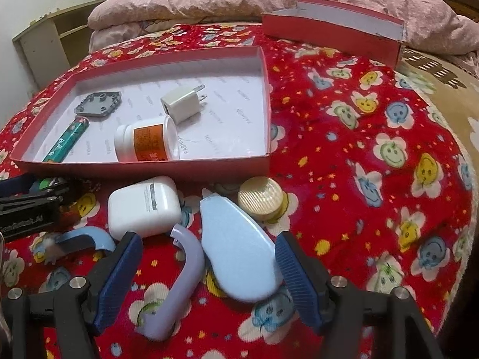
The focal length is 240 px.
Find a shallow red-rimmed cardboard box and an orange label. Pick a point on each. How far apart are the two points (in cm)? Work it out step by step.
Shallow red-rimmed cardboard box: pixel (242, 167), depth ≈ 15.7 cm
Orange label: pixel (148, 143), depth ≈ 16.7 cm
Difference in the image plane ≈ 6.8 cm
Depth difference = 16.7 − 15.7 = 1.0 cm
Total distance = √(difference in the image plane² + depth difference²) = √(6.8² + 1.0²) = 6.9 cm
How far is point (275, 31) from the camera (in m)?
0.393
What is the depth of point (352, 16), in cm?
36.3
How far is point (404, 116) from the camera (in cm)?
16.9
